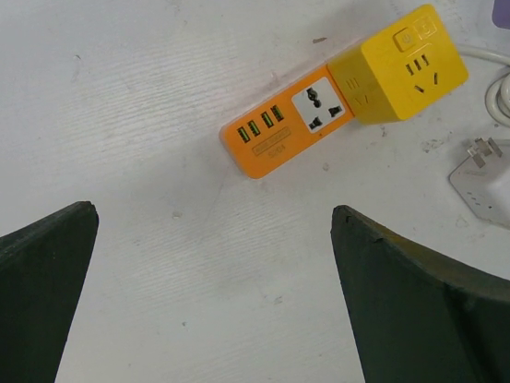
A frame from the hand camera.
**Question:** If the yellow plug adapter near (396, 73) started tipping sideways toward the orange power strip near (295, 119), which side of the yellow plug adapter, right or left as the camera sees it, would need a brace?
**Answer:** left

**Question:** Starting at the orange power strip and applying the offset to the yellow plug adapter twice, on which side of the yellow plug adapter do you land, left or right?
**Answer:** right

